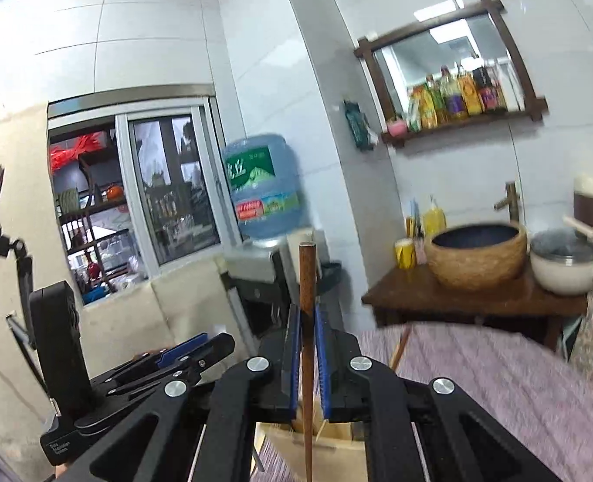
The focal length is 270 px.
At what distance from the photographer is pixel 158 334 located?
2.947 ft

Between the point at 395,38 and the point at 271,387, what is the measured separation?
4.314 ft

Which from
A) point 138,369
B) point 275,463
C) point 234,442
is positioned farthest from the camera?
point 275,463

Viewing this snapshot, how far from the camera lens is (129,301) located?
839mm

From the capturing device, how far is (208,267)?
1.080 m

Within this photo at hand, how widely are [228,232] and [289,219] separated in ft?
1.103

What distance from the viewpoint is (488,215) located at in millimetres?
901

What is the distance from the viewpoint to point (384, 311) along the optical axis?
968mm

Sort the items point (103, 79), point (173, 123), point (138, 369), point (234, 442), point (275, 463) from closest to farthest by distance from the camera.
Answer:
1. point (234, 442)
2. point (138, 369)
3. point (275, 463)
4. point (103, 79)
5. point (173, 123)

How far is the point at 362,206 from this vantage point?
0.979m

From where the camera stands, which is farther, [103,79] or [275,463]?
[103,79]

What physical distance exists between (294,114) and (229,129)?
0.367 metres

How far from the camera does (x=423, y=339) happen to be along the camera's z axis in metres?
0.569

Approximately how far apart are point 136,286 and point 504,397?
3.687 feet

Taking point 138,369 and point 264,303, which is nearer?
point 138,369

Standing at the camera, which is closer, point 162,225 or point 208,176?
point 162,225

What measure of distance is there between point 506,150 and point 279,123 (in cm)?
94.7

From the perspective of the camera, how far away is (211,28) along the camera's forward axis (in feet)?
3.507

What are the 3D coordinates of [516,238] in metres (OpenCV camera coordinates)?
(0.652, -0.010, 0.597)

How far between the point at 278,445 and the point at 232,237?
100.5 cm

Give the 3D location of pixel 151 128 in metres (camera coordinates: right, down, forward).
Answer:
(-0.630, -0.485, 0.967)

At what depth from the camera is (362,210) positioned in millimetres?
978

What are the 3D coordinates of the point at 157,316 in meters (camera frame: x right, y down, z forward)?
(-0.540, 0.287, 0.906)
